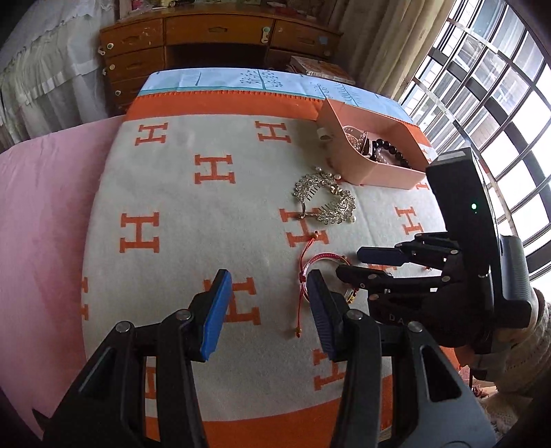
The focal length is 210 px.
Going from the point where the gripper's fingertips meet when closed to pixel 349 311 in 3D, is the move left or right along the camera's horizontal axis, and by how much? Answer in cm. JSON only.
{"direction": "right", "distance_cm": 3.3}

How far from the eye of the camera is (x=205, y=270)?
0.185 meters

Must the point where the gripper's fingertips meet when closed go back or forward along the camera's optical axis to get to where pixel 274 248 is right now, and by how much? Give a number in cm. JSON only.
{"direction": "forward", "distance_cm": 7.7}

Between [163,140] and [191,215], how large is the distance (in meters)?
0.124

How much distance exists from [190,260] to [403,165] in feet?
1.157

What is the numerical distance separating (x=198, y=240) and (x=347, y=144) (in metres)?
0.203

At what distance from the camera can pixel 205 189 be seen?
22.4 centimetres

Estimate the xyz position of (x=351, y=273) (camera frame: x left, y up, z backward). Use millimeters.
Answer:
(-77, -54, -184)

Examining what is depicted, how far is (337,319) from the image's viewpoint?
75mm

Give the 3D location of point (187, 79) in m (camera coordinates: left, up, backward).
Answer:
(0.164, 0.271, -0.331)

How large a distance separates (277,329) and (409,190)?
0.296 meters

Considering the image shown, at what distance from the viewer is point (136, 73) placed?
72.5 centimetres

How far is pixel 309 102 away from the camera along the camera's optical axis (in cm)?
35.0

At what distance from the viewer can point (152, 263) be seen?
0.176 meters

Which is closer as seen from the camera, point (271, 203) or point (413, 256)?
point (413, 256)

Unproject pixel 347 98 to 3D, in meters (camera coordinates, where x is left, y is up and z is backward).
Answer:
(-0.174, 0.267, -0.404)

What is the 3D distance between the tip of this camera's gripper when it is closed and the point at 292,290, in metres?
0.074

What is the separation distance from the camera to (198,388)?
0.132 m

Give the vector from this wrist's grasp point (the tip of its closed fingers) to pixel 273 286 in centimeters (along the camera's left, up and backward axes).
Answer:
(-0.4, -3.1, -6.0)

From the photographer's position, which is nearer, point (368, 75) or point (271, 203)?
point (271, 203)

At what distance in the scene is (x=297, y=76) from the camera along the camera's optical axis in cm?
40.9

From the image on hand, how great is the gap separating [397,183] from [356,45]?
0.882 metres

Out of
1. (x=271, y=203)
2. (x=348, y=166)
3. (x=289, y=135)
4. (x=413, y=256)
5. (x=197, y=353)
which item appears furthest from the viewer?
(x=289, y=135)

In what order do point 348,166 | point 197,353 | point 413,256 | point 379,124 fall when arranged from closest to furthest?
1. point 197,353
2. point 413,256
3. point 348,166
4. point 379,124

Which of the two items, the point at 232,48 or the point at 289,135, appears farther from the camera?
the point at 232,48

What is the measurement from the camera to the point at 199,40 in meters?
0.681

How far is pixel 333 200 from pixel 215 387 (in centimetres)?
23.9
